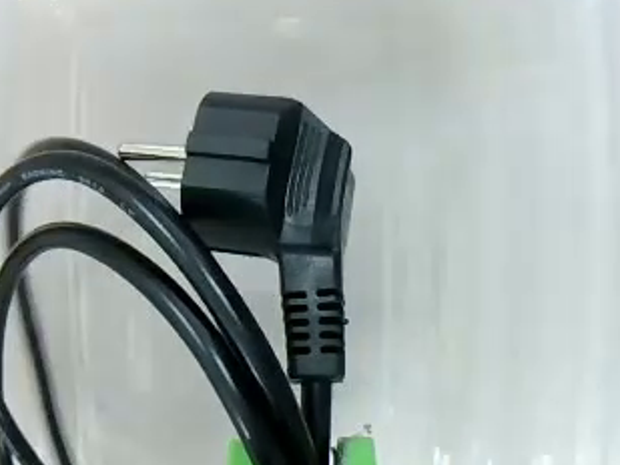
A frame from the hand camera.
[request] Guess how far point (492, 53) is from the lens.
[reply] 26.1 cm.
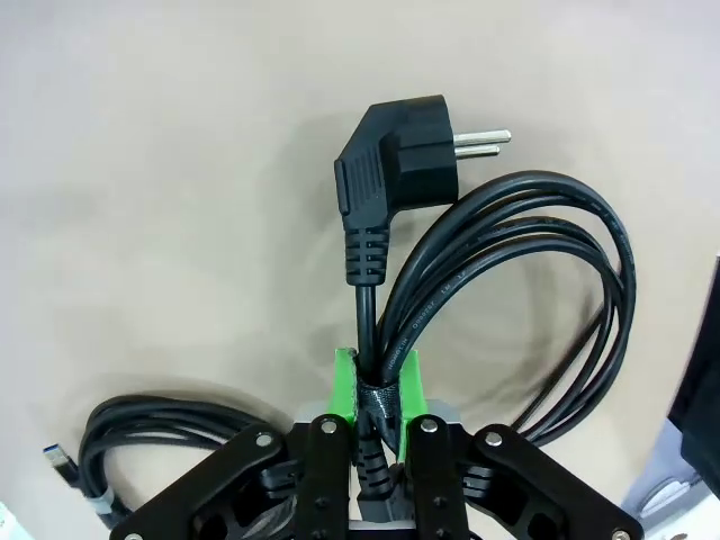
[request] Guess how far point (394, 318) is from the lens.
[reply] 13.2 cm.
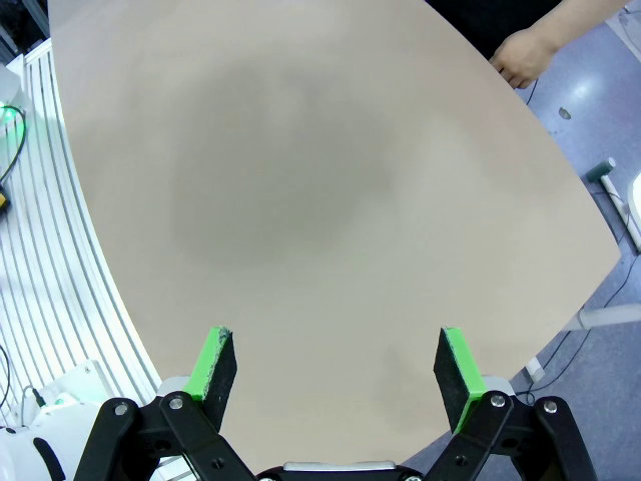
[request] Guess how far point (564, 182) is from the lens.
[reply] 42.5 cm.
